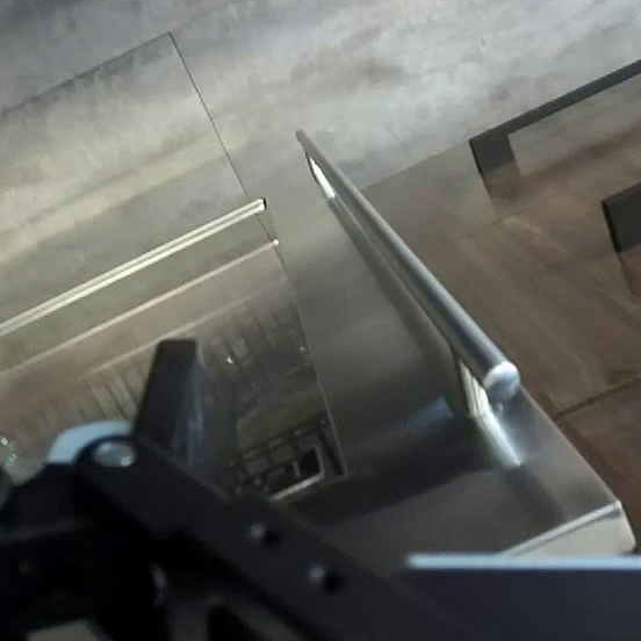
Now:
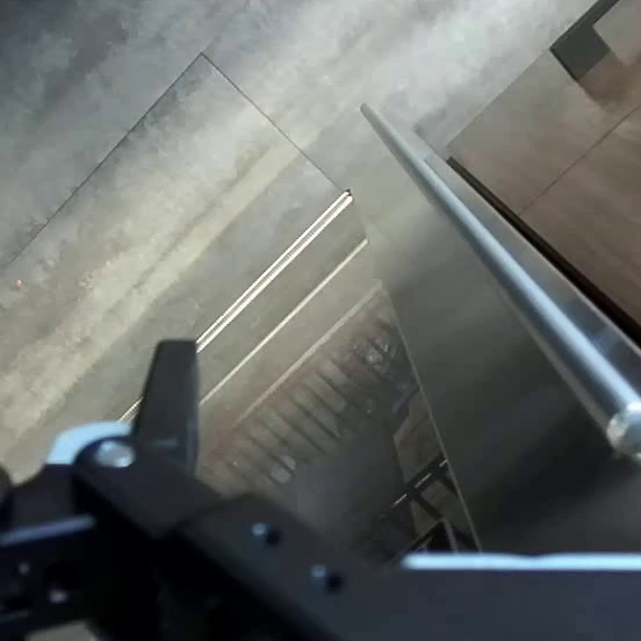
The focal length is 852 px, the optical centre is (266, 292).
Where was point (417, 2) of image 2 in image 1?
[369, 63]
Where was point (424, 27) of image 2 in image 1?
[367, 86]
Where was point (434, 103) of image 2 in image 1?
[354, 154]
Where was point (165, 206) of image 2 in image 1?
[85, 156]
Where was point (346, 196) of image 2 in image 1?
[258, 204]
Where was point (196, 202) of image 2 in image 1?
[116, 163]
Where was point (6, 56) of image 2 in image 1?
out of view
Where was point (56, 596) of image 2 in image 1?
on the gripper
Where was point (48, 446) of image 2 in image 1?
out of view
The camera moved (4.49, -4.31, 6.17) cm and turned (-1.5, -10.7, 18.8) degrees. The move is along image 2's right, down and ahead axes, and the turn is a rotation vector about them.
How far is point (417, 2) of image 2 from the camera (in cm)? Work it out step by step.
Match in image 1: (369, 63)
Lens distortion: small
Corrected for the turn = (369, 63) rotated by (1.5, 10.7, -18.8) degrees = (447, -17)
Disparity in x = 447 - 417 = 30 px
Pixels from centre = 447 - 266 = 181 px
Depth = (focal length · move right - pixels from centre · move ahead) / disparity = (852 · 4.49 - 181 · 6.17) / 30 = (3825.48 - 1116.77) / 30 = 2708.71 / 30 = 90.3 cm
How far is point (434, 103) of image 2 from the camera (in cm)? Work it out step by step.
Match in image 1: (354, 154)
Lens distortion: small
Corrected for the turn = (354, 154) rotated by (1.5, 10.7, -18.8) degrees = (462, 78)
Disparity in x = 462 - 434 = 28 px
Pixels from centre = 462 - 266 = 196 px
Depth = (focal length · move right - pixels from centre · move ahead) / disparity = (852 · 4.49 - 196 · 6.17) / 28 = (3825.48 - 1209.32) / 28 = 2616.16 / 28 = 93.4 cm
